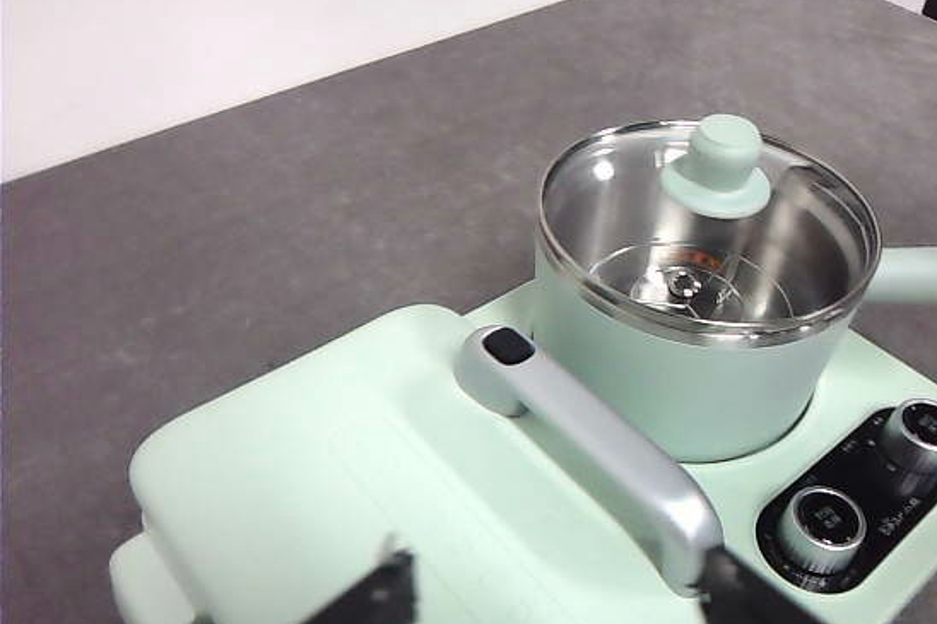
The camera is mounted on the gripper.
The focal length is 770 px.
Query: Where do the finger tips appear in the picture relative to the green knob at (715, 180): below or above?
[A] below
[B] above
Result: A
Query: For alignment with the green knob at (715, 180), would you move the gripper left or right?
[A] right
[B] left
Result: A
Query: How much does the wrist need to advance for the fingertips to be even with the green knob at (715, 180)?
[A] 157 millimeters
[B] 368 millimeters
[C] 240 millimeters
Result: C
